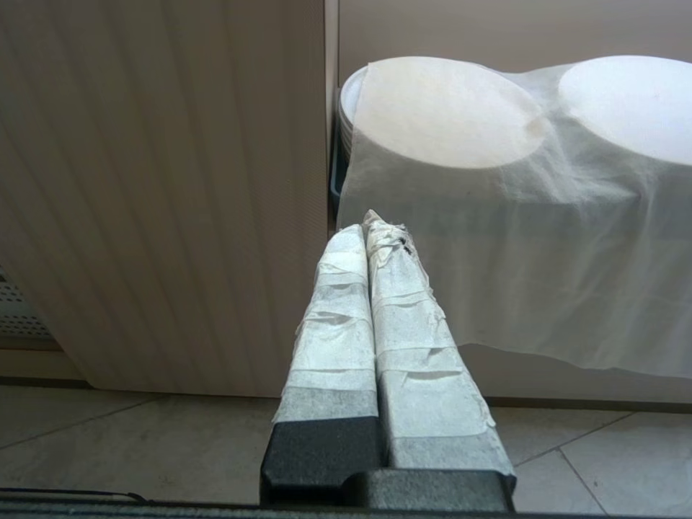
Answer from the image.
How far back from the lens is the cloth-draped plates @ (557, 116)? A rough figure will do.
528 millimetres.
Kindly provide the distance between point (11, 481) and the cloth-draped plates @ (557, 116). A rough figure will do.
946 millimetres.
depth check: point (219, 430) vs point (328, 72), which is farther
Point (219, 430).
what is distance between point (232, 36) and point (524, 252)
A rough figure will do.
360 millimetres.
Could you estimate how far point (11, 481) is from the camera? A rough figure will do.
694 millimetres.
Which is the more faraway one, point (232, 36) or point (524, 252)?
Point (524, 252).
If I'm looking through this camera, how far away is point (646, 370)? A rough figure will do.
668 millimetres.
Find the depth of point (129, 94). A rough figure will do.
374 millimetres.
